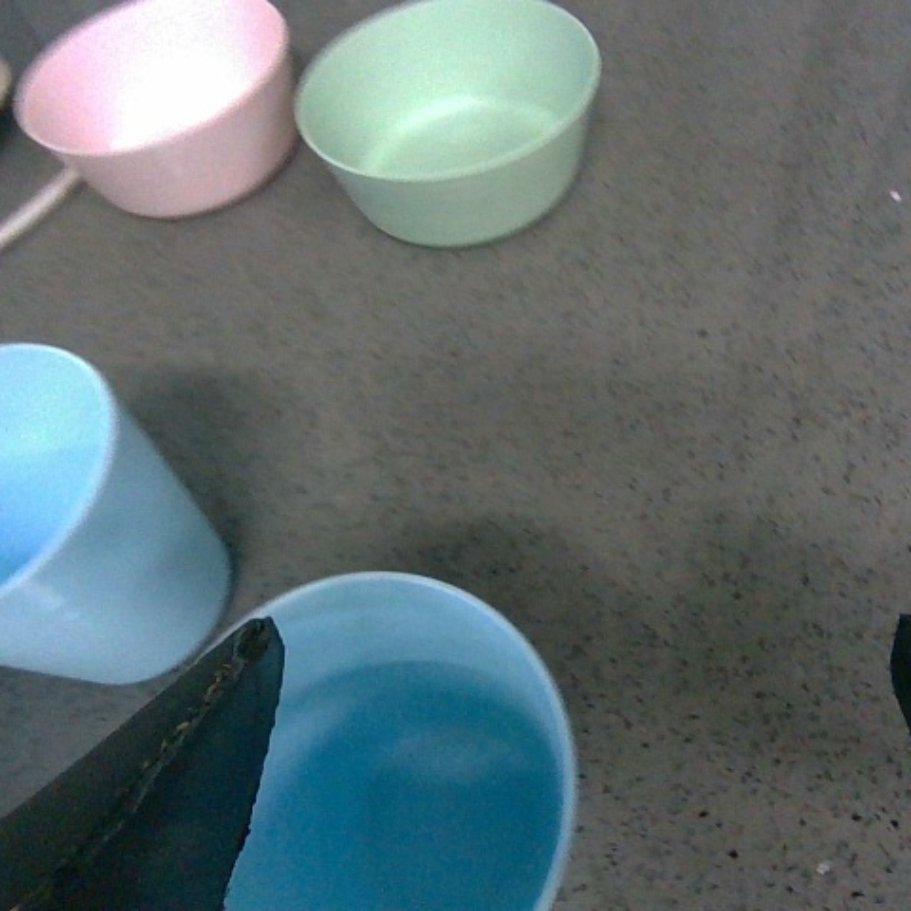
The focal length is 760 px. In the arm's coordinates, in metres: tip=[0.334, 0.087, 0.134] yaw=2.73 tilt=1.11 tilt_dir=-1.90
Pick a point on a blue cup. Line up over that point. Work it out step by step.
Blue cup: pixel (416, 788)
Going straight down, the gripper lands at: (602, 795)
Error right in the image ≈ -0.050 m
Error up in the image ≈ 0.002 m
Image right, in the arm's axes = (cos(yaw), sin(yaw)) = (cos(2.73), sin(2.73)) = (-0.916, 0.400)
Image up, in the arm's axes = (-sin(yaw), cos(yaw)) = (-0.400, -0.916)
Move = error right · image right + error up · image up = -0.050 · (-0.916, 0.400) + 0.002 · (-0.400, -0.916) = (0.045, -0.022) m
New position = tip + move = (0.334, 0.087) + (0.045, -0.022) = (0.379, 0.065) m
Distance to move = √(0.045² + (-0.022)²) = 0.050 m
Lined up before the move (within 0.02 m)? 0.050 ≥ 0.02, so no
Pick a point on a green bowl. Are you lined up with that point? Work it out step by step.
Green bowl: pixel (446, 109)
Going straight down, the gripper lands at: (602, 795)
Error right in the image ≈ -0.054 m
Error up in the image ≈ 0.296 m
Image right, in the arm's axes = (cos(yaw), sin(yaw)) = (cos(2.73), sin(2.73)) = (-0.916, 0.400)
Image up, in the arm's axes = (-sin(yaw), cos(yaw)) = (-0.400, -0.916)
Move = error right · image right + error up · image up = -0.054 · (-0.916, 0.400) + 0.296 · (-0.400, -0.916) = (-0.069, -0.293) m
New position = tip + move = (0.334, 0.087) + (-0.069, -0.293) = (0.265, -0.206) m
Distance to move = √((-0.069)² + (-0.293)²) = 0.301 m
Lined up (within 0.02 m)? 0.301 ≥ 0.02, so no
